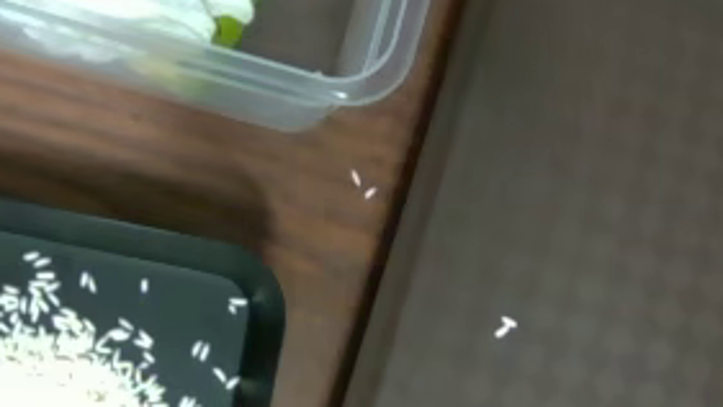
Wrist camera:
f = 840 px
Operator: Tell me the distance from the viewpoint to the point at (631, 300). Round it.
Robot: Roughly 36 centimeters from the viewpoint.
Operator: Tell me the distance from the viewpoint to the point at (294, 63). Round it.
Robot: Roughly 35 centimeters from the viewpoint.
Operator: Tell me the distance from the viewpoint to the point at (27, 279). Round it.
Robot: Roughly 31 centimeters from the viewpoint.
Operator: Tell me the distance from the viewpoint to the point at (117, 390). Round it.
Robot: Roughly 32 centimeters from the viewpoint.
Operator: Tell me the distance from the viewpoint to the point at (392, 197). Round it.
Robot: Roughly 35 centimeters from the viewpoint.
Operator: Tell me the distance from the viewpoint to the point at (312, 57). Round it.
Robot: Roughly 35 centimeters from the viewpoint.
